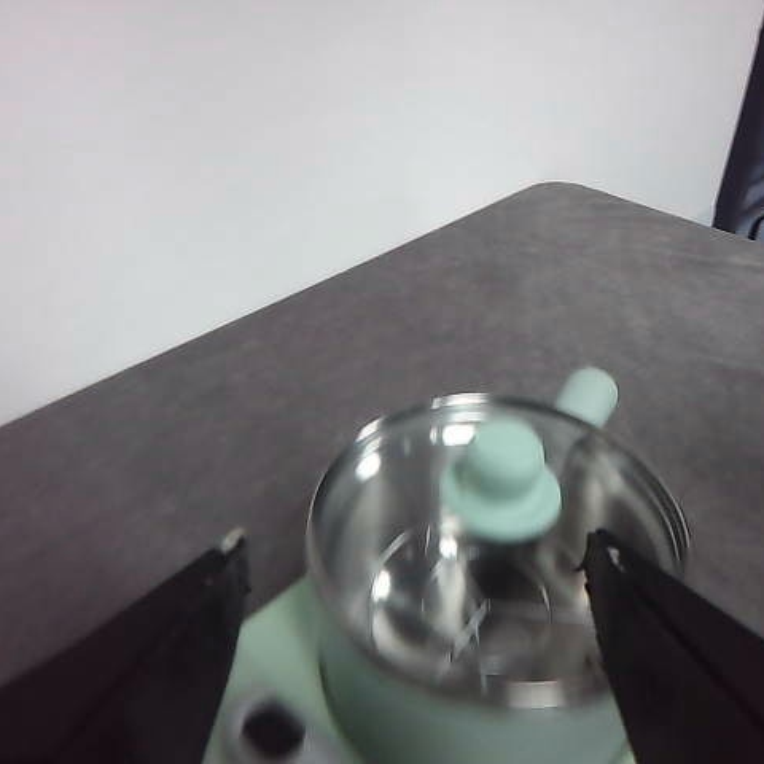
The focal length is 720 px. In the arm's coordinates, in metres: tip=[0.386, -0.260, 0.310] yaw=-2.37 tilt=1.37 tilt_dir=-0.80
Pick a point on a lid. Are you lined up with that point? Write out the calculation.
Lid: pixel (452, 521)
Spot straight below the gripper: below the image
Offset right in the image ≈ 0.010 m
Offset up in the image ≈ 0.134 m
Image right, in the arm's axes = (cos(yaw), sin(yaw)) = (cos(-2.37), sin(-2.37)) = (-0.717, -0.697)
Image up, in the arm's axes = (-sin(yaw), cos(yaw)) = (0.697, -0.717)
Move = offset right * image right + offset up * image up = 0.010 * (-0.717, -0.697) + 0.134 * (0.697, -0.717) = (0.086, -0.103) m
Target = tip + move = (0.386, -0.260) + (0.086, -0.103) = (0.472, -0.363) m
Distance to move = sqrt(0.086^2 + (-0.103)^2) = 0.134 m
Lined up (within 0.02 m)? 0.134 >= 0.02, so no
